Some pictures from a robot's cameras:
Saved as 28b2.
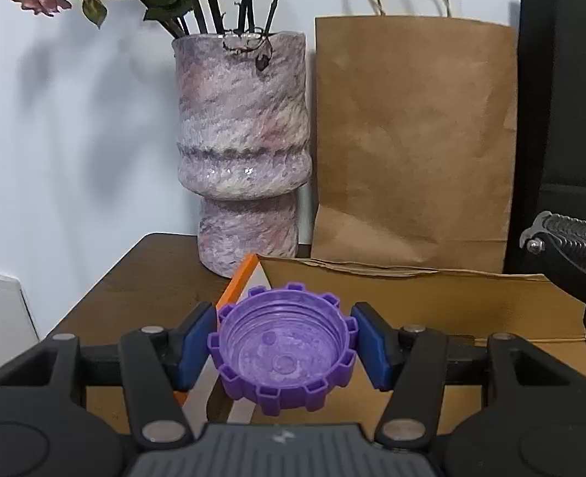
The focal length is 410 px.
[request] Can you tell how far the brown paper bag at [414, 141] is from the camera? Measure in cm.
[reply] 37.2 cm.
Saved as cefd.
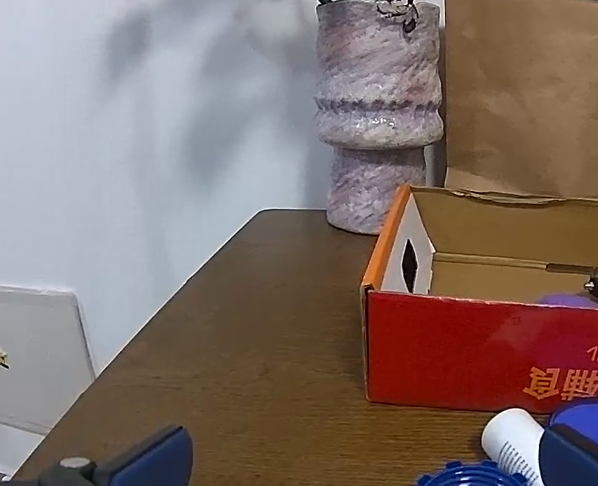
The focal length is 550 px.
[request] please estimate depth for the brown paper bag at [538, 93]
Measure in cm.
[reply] 51.6 cm.
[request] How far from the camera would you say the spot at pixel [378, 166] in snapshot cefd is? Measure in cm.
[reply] 54.2 cm.
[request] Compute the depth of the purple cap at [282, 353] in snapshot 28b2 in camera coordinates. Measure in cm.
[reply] 13.9 cm.
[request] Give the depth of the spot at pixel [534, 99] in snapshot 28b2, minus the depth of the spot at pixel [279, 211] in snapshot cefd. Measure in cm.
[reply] -34.1 cm.
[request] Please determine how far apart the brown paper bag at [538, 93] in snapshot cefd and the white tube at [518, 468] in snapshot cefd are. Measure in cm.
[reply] 43.2 cm.
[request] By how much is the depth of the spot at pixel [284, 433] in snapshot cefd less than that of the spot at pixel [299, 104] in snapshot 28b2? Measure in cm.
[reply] 8.6 cm.
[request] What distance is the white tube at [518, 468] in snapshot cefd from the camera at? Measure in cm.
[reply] 20.6 cm.
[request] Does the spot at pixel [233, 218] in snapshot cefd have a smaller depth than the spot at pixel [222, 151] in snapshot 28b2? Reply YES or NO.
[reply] NO.
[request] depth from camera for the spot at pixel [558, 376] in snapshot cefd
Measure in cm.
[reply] 25.6 cm.
